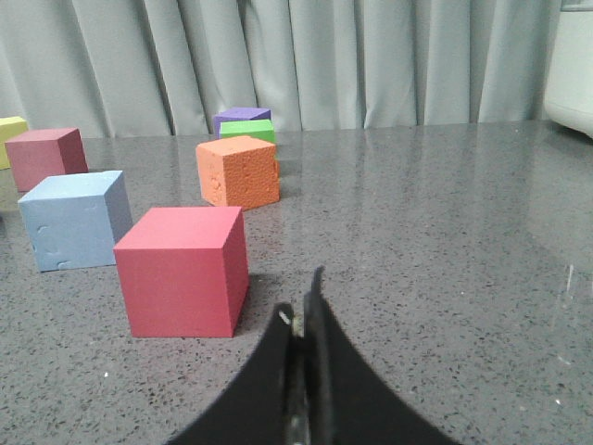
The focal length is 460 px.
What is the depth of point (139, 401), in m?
0.227
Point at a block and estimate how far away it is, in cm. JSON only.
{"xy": [182, 259], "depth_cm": 25.0}
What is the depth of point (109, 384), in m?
0.240
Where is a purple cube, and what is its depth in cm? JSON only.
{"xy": [239, 113], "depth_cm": 62.4}
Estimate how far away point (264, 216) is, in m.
0.436
